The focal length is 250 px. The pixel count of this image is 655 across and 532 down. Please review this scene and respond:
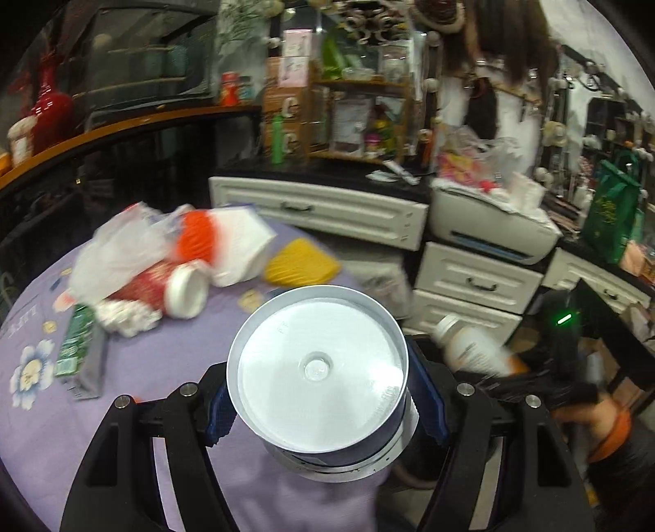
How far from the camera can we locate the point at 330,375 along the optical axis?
75 mm

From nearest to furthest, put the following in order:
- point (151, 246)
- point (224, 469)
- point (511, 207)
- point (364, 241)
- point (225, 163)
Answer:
point (224, 469)
point (151, 246)
point (511, 207)
point (364, 241)
point (225, 163)

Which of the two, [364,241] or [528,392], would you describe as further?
[364,241]

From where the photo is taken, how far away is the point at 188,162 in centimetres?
126.8

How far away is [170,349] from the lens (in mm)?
232

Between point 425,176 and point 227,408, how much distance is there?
0.875m

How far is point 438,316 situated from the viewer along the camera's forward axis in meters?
0.818

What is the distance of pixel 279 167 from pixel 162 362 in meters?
0.771

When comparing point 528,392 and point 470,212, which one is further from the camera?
point 470,212

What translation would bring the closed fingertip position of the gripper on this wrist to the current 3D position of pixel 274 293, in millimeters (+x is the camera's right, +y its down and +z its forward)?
(-70, -10, 193)

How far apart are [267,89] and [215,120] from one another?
1.666ft

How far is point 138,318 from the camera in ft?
0.756

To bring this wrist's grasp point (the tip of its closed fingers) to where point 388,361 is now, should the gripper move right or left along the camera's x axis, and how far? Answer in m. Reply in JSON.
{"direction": "right", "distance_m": 0.020}

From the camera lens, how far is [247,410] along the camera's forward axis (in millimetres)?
69

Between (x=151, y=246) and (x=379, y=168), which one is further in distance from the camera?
(x=379, y=168)

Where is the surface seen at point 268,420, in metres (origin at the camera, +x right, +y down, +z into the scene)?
(-0.018, 0.044, 0.066)

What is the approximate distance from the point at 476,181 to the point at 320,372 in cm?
75.0

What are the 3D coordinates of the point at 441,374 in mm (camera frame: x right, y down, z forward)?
(40, 35, 78)

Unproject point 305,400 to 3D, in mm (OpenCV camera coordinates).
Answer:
(-7, 38, 70)

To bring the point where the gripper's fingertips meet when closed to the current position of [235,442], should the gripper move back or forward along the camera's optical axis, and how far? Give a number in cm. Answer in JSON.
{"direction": "forward", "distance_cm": 3.2}

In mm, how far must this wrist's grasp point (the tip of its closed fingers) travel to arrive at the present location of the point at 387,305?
723

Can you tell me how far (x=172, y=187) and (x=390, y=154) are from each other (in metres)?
1.390

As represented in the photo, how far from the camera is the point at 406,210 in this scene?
0.673m

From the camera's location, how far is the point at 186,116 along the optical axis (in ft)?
2.101

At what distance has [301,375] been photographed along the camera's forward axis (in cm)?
7.6

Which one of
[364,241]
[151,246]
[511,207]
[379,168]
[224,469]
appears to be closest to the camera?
[224,469]
